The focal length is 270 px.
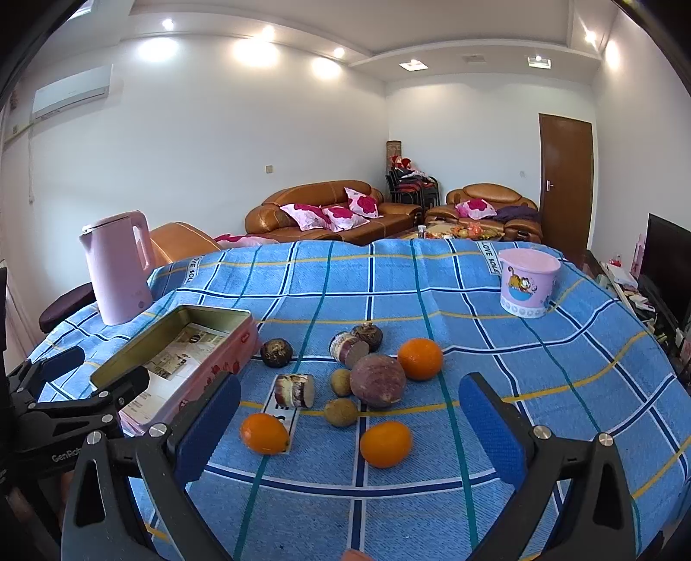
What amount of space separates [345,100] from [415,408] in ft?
13.509

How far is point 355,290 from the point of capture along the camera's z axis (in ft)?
1.442

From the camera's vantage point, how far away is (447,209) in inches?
124.88

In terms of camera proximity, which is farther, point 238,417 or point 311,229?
point 311,229

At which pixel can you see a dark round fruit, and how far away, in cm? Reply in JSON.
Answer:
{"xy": [277, 353], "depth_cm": 28.4}

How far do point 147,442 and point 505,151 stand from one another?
442.1 cm

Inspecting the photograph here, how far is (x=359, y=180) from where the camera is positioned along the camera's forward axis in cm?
367.0

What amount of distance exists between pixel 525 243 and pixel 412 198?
3555mm

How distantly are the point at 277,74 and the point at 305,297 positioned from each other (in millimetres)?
3191

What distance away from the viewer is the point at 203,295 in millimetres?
446

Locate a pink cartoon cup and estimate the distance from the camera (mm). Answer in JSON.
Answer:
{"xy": [528, 276], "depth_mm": 306}

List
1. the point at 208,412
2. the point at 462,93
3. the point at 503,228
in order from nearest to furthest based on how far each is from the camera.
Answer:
1. the point at 208,412
2. the point at 503,228
3. the point at 462,93

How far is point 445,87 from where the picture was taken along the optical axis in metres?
3.078

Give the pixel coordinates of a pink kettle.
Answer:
[118, 268]

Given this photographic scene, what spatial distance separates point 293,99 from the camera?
97.14 inches

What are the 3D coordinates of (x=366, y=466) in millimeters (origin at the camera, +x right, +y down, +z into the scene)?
(14, 130, 174)

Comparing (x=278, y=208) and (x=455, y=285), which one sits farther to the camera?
(x=278, y=208)

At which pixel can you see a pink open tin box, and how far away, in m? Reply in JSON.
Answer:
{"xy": [182, 367], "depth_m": 0.284}

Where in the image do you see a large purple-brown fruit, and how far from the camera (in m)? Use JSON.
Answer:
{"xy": [377, 381], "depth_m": 0.210}

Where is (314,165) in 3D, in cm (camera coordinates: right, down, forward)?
(-42.2, -165.0, 301.8)

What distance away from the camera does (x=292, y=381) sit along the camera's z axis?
0.738 feet

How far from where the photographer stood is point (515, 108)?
259.2cm
